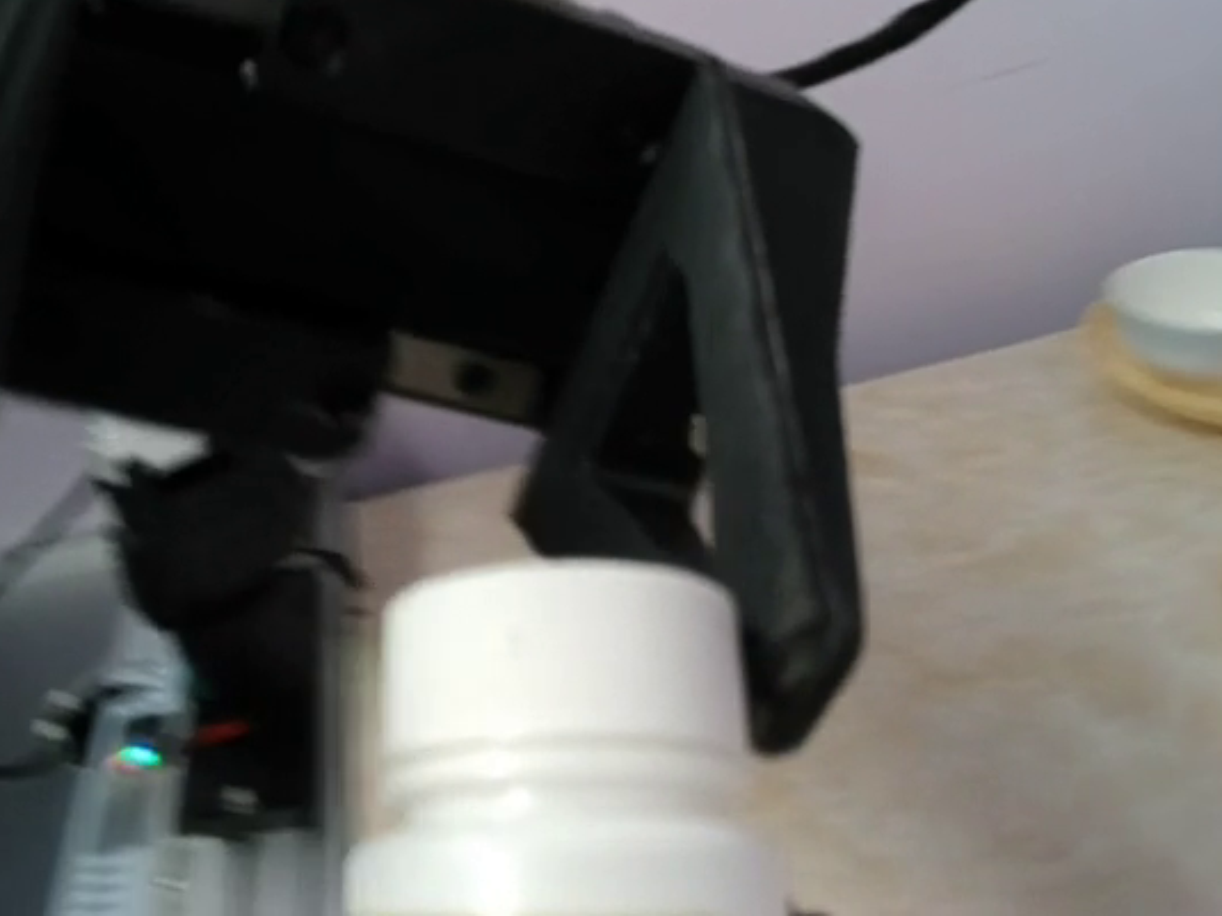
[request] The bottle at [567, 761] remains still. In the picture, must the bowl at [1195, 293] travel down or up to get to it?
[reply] Down
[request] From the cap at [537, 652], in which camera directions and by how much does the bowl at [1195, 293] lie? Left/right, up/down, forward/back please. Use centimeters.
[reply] Right by 40.9cm; up by 6.6cm; forward by 60.1cm
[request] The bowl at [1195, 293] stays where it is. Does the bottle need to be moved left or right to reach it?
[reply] Right
